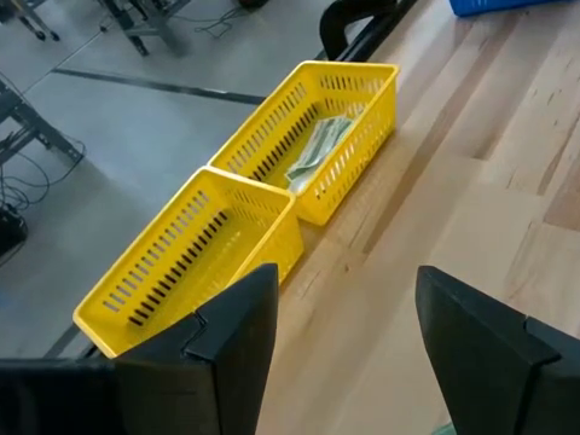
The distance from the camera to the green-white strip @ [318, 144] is 37.2 centimetres.
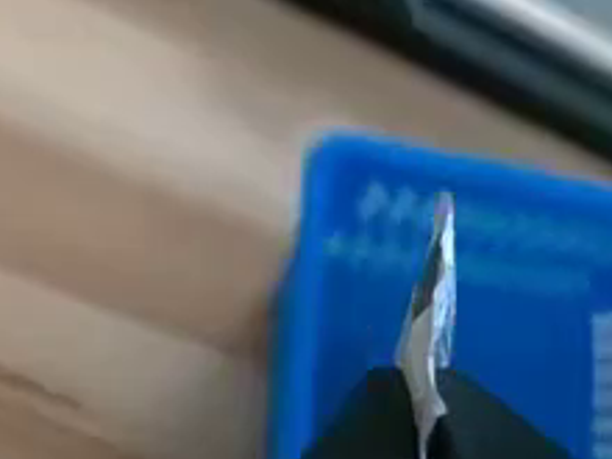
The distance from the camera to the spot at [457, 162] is 19.1 centimetres.
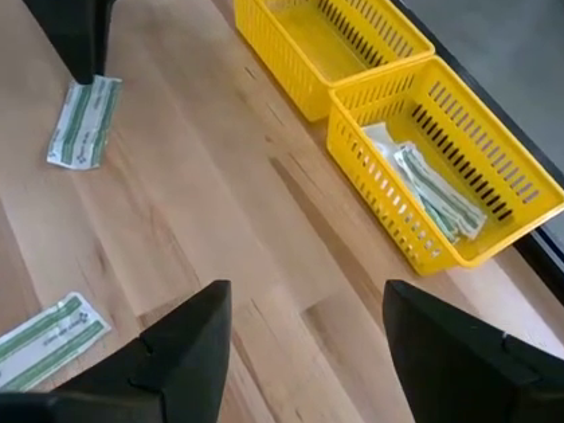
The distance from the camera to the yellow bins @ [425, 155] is 36.5 centimetres.
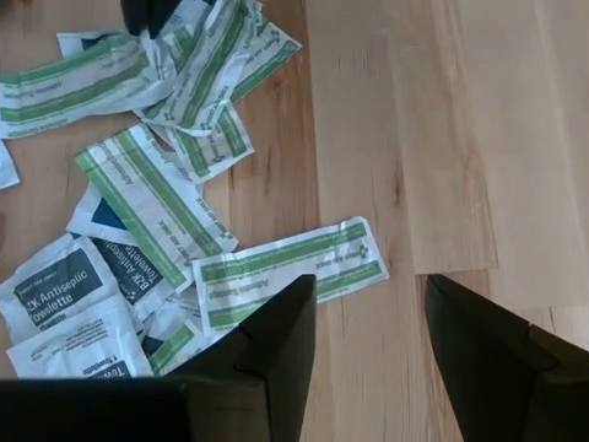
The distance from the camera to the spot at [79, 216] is 18.9 centimetres.
